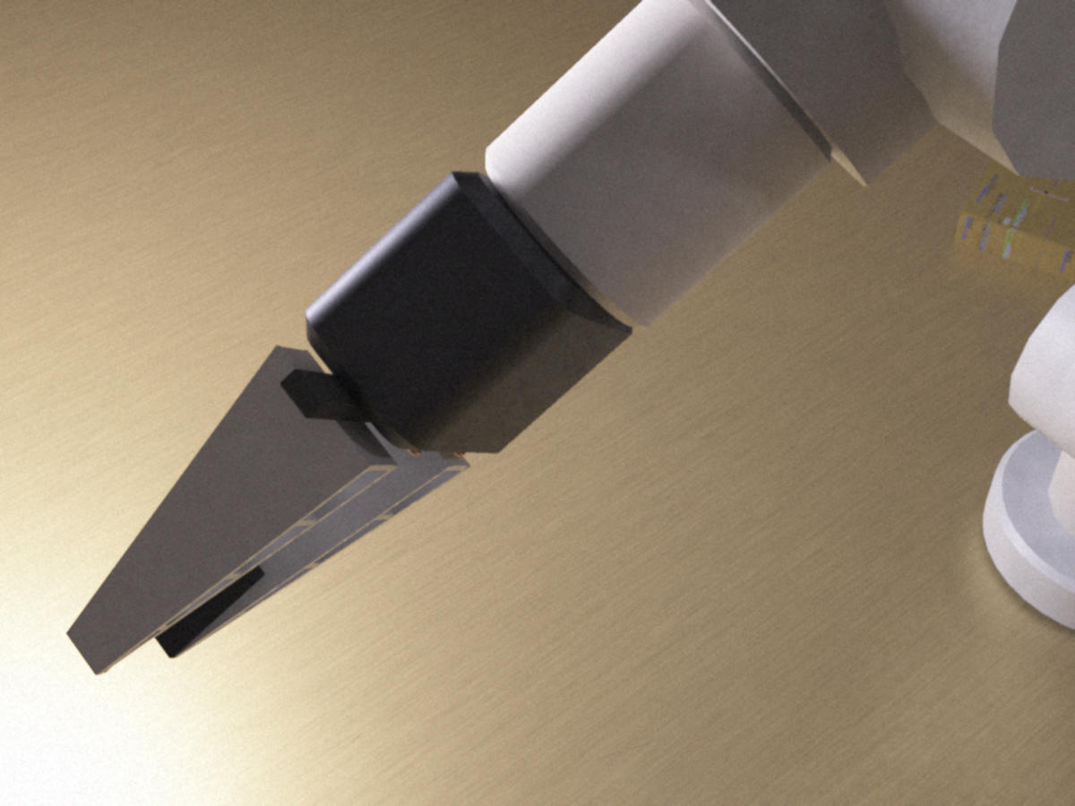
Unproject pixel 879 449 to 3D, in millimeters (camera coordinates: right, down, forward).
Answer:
(206, 28, 969)

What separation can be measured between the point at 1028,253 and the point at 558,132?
76.5 centimetres

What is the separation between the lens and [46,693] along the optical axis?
839mm

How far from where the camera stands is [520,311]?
0.38 m

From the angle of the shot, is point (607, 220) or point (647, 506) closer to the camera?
point (607, 220)

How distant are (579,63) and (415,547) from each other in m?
0.54

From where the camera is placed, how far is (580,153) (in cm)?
38.6

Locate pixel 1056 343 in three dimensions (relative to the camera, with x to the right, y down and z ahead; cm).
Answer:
(26.4, -3.0, 82.0)

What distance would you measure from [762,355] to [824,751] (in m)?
0.29

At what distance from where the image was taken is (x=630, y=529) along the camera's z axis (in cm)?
92.2

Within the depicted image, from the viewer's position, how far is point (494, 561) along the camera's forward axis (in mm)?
905

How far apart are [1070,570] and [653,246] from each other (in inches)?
21.67

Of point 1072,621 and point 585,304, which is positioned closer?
point 585,304

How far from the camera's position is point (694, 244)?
394 mm

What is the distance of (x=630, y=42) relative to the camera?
39.0 cm

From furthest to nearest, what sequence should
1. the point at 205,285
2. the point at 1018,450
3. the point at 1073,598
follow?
the point at 205,285, the point at 1018,450, the point at 1073,598

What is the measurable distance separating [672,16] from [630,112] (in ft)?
0.08

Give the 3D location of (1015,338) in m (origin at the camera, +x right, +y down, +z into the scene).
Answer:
(0.308, -0.041, 1.039)

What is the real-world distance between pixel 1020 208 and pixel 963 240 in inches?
1.70

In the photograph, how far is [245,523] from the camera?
407 millimetres

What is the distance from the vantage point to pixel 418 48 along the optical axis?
1266 mm

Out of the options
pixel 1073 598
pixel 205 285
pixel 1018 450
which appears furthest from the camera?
pixel 205 285

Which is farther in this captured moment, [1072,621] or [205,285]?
[205,285]
